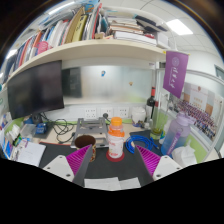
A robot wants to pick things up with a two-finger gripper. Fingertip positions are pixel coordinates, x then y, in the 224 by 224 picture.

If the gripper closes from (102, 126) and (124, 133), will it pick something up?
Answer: No

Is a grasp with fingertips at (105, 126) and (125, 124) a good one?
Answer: Yes

